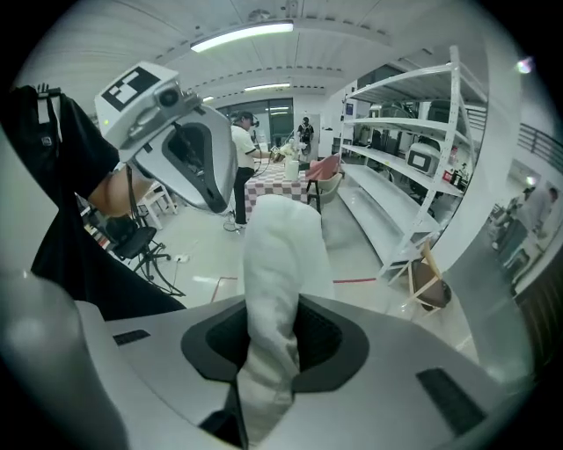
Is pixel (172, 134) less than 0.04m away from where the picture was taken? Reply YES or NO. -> NO
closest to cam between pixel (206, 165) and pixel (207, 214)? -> Pixel (206, 165), I think.
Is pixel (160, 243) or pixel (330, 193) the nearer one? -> pixel (330, 193)
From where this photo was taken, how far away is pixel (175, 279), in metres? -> Looks like 1.31m.
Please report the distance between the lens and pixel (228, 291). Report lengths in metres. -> About 1.23m.
